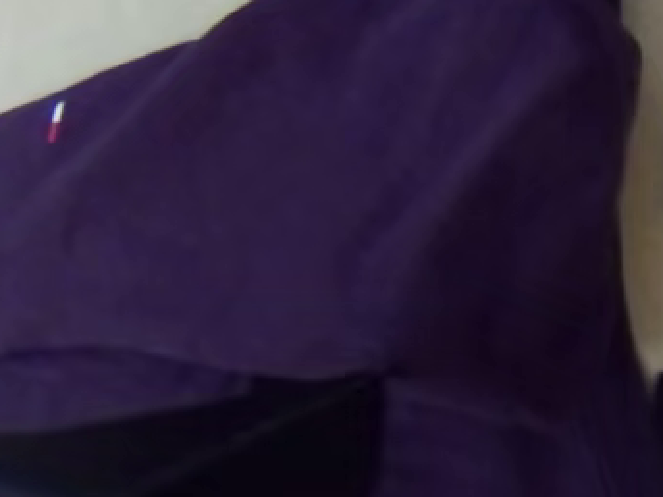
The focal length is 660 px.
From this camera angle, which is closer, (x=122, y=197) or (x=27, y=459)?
(x=27, y=459)

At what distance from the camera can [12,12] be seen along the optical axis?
10.62 inches

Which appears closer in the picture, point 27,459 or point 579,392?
point 27,459

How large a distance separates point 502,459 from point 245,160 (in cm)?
9.3

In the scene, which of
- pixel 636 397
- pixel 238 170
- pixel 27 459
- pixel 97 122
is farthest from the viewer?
pixel 97 122

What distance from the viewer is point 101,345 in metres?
0.193

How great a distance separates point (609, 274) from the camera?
0.417 ft

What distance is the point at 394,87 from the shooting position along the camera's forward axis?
14.5 cm

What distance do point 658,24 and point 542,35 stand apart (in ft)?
0.116

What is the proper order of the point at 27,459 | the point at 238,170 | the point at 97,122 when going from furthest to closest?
1. the point at 97,122
2. the point at 238,170
3. the point at 27,459

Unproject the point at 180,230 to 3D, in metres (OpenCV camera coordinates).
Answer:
(-0.041, -0.004, 0.175)

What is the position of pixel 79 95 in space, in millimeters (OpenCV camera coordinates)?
(-88, -49, 209)

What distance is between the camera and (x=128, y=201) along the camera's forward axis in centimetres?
18.3

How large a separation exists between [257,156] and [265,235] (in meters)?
0.020

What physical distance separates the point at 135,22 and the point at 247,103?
8.6 centimetres

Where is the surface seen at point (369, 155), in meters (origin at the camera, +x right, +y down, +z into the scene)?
(0.008, -0.021, 0.147)

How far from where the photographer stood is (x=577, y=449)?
0.413 feet

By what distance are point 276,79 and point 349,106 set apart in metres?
0.023

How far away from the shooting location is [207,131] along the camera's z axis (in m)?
0.171

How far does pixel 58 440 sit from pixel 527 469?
0.101m

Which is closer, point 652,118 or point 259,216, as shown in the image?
point 652,118

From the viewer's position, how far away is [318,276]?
0.154 m

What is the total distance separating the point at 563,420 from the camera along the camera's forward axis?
0.127 meters
